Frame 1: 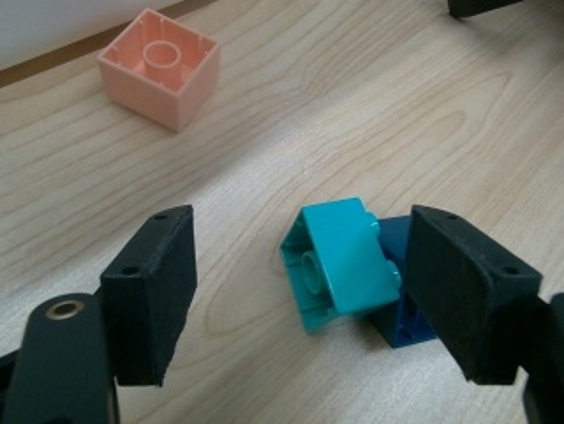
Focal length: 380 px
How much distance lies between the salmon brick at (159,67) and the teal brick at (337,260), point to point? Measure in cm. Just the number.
9.0
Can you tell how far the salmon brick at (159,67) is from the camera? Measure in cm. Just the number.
13.2
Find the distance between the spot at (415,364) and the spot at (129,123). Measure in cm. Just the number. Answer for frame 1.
13.5
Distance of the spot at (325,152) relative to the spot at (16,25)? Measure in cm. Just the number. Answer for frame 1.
11.8
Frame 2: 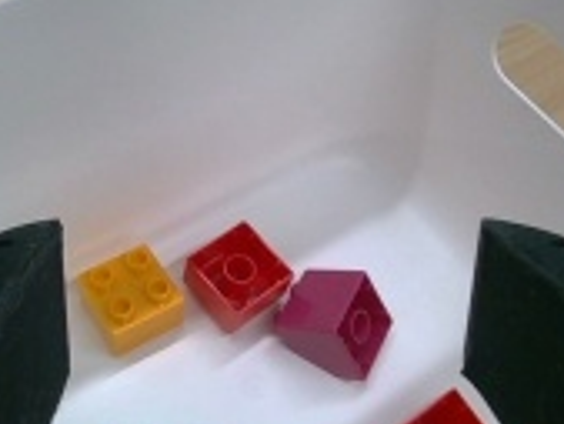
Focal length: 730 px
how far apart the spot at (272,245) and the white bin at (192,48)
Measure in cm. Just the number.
10.9
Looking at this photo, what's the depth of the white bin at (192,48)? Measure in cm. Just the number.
24.1
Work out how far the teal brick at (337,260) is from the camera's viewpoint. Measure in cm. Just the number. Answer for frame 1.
10.4
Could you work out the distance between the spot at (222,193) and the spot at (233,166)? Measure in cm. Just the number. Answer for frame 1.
1.2
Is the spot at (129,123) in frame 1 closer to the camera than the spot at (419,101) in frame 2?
Yes.
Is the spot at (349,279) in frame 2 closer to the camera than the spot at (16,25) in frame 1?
No.
